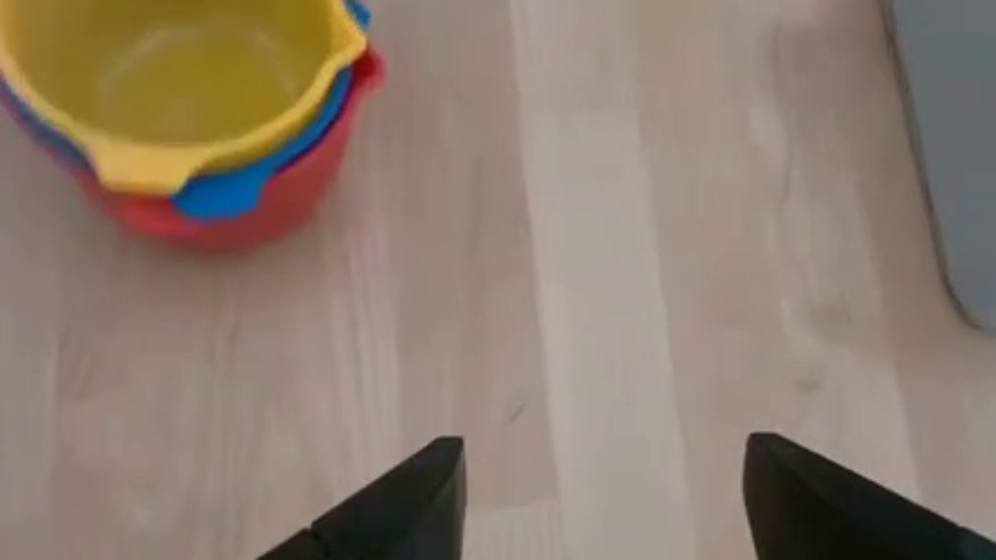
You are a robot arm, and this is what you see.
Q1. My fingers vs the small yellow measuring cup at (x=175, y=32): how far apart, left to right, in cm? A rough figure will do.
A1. Something like 11 centimeters left.

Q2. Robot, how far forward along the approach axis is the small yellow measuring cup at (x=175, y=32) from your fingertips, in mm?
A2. 129 millimeters along the approach axis.

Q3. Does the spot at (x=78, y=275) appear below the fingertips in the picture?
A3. No.

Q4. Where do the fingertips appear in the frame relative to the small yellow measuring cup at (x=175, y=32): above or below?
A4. The fingertips appear below the small yellow measuring cup at (x=175, y=32) in the frame.

